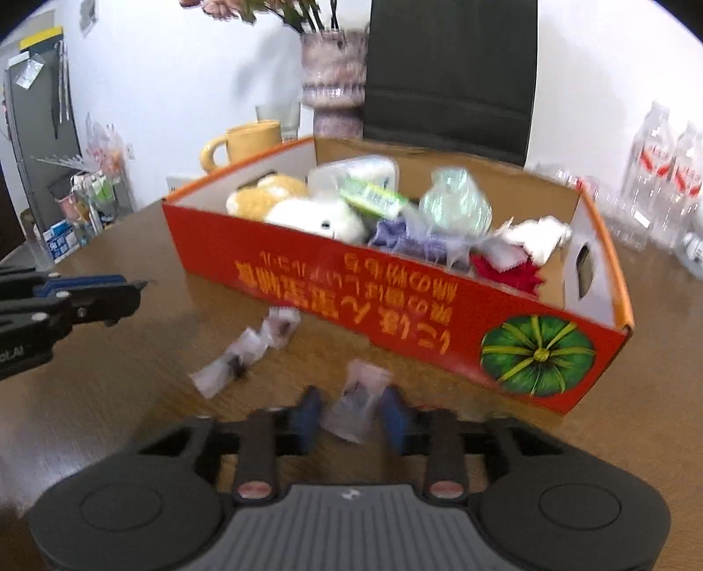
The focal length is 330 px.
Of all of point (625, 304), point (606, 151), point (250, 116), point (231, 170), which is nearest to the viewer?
point (625, 304)

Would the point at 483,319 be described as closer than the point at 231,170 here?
Yes

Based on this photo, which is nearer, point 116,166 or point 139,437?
point 139,437

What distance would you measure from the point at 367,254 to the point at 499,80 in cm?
37.1

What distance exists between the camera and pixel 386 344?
0.639ft

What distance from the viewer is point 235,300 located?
9.38 inches

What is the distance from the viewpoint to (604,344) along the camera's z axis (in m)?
0.116

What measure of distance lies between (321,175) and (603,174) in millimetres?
466

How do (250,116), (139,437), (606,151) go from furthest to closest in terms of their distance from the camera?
(250,116), (606,151), (139,437)

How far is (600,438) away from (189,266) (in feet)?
1.110

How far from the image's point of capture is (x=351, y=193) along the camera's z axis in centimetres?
24.4

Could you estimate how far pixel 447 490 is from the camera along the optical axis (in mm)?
56

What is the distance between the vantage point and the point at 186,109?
0.813 meters

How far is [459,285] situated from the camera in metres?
0.140

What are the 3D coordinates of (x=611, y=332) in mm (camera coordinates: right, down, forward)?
(115, 7, 111)

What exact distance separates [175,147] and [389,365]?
1.210 meters

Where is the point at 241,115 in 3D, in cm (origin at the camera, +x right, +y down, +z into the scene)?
(-29.7, -54.1, 72.3)

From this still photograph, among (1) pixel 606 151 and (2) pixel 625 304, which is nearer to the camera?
(2) pixel 625 304

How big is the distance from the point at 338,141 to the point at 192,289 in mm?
249

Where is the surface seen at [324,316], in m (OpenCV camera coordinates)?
(-0.017, 0.000, 0.207)

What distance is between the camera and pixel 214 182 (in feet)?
0.875

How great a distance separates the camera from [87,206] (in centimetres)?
123.5

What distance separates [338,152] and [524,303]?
0.325 metres
